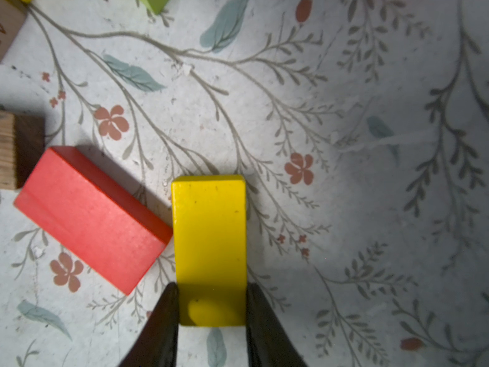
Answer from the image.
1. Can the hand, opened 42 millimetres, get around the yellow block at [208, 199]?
Yes
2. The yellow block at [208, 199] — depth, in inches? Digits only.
3.3
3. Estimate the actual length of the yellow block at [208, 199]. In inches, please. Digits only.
2.4
